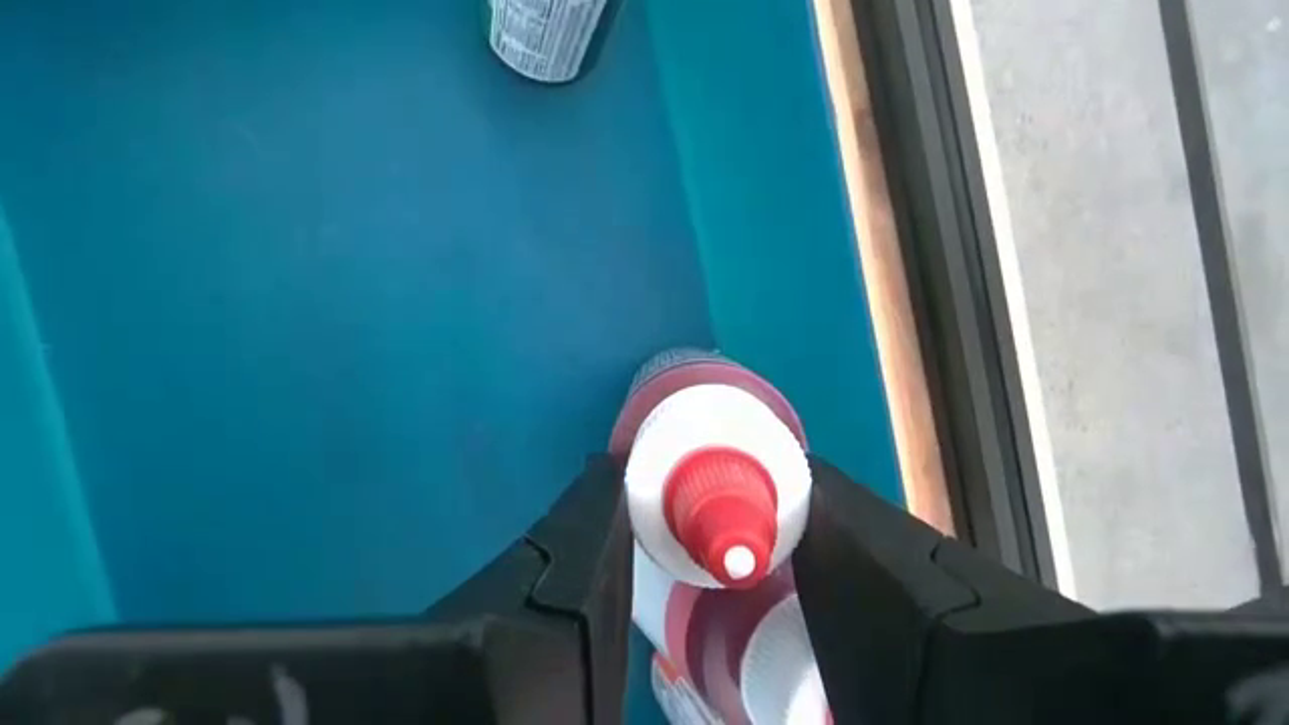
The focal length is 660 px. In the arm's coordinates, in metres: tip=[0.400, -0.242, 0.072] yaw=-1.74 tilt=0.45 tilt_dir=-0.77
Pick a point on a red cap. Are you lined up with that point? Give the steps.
Red cap: pixel (718, 494)
Where the gripper would land: (604, 430)
Gap right in the image ≈ -0.009 m (as if seen from straight overhead; perspective puts the point's pixel right of the landing spot)
Gap up in the image ≈ 0.003 m
Image right, in the arm's axes = (cos(yaw), sin(yaw)) = (cos(-1.74), sin(-1.74)) = (-0.168, -0.986)
Image up, in the arm's axes = (-sin(yaw), cos(yaw)) = (0.986, -0.168)
Move = gap right · image right + gap up · image up = -0.009 · (-0.168, -0.986) + 0.003 · (0.986, -0.168) = (0.004, 0.008) m
Goal = tip + move = (0.400, -0.242) + (0.004, 0.008) = (0.404, -0.234) m
Length of the move = √(0.004² + 0.008²) = 0.009 m
Lined up (within 0.02 m)? 0.009 < 0.02, so yes
